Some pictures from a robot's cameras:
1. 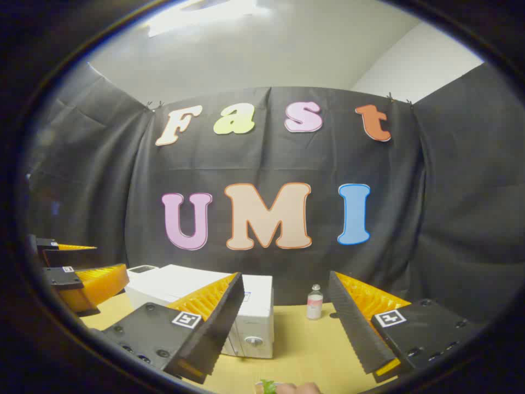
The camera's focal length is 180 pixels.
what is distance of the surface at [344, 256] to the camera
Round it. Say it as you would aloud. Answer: seventy-one centimetres
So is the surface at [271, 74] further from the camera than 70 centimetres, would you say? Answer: yes
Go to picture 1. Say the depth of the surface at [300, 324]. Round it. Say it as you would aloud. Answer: fifty-two centimetres
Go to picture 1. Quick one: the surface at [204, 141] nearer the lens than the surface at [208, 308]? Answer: no
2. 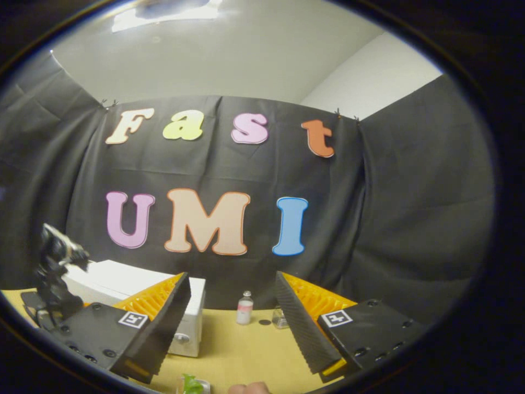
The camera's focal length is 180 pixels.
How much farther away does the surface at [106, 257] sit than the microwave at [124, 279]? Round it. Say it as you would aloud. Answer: twenty-two centimetres
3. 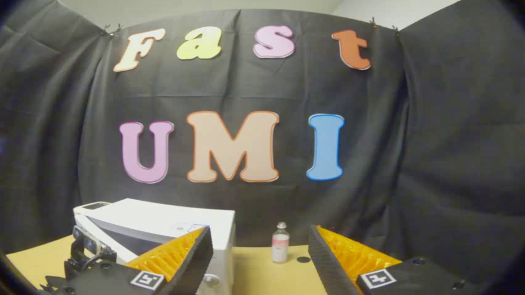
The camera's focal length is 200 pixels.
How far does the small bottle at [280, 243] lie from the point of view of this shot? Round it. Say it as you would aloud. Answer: sixty-six centimetres
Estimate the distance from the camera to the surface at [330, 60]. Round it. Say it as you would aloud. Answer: eighty-five centimetres
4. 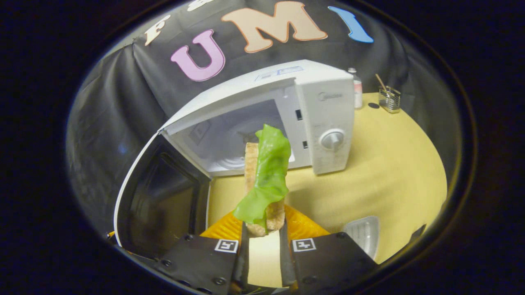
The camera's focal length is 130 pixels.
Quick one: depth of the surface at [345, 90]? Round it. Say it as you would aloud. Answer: fourteen centimetres
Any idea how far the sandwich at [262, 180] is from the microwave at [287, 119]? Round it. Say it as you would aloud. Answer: sixteen centimetres
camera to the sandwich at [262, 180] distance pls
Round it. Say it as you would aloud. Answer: ten centimetres
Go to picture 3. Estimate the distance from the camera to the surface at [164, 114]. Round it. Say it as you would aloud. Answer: eighty centimetres
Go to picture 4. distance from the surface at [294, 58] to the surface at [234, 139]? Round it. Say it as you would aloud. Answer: forty-seven centimetres
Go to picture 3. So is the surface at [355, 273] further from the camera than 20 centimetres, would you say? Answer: no
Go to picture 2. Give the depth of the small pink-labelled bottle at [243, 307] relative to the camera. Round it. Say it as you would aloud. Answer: fifty-eight centimetres
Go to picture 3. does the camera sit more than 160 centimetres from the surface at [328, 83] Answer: no
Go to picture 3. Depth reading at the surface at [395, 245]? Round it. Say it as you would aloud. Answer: seventy-two centimetres
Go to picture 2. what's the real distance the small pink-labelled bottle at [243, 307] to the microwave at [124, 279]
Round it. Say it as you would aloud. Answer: forty-eight centimetres
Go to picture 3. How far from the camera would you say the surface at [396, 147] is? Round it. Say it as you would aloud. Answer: eighty-three centimetres
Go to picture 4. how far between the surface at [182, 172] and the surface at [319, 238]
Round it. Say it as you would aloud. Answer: thirty-six centimetres
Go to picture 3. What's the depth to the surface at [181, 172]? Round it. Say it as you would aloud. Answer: eighty centimetres
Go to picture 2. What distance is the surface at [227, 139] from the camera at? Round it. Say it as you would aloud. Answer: eighty-six centimetres
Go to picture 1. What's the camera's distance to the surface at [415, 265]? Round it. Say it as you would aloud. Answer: sixty centimetres
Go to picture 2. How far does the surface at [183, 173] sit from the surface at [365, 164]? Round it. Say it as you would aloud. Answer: one hundred eight centimetres
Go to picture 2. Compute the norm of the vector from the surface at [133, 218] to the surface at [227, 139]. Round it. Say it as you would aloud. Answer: sixty-six centimetres
